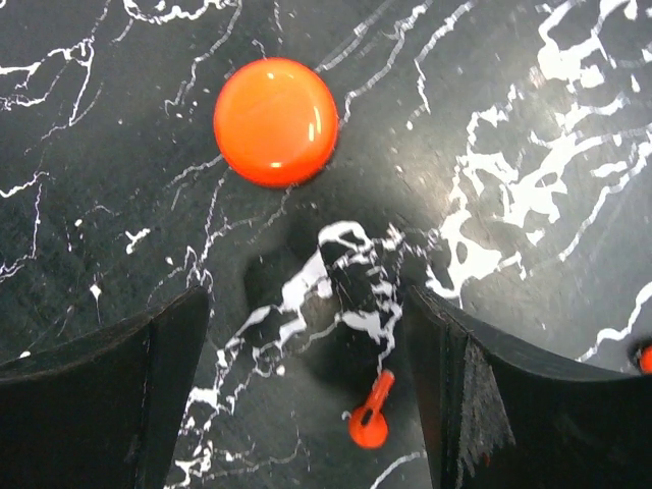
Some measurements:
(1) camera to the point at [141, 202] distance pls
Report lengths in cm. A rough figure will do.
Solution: 19 cm.
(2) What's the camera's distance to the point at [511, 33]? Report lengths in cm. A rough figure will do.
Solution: 15 cm.
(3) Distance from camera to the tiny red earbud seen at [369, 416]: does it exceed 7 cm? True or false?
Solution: True.
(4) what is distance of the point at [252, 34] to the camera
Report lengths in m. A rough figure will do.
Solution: 0.17 m.
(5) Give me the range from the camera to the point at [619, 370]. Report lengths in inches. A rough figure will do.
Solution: 6 in.
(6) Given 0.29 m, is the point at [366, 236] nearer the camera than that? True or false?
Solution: True.
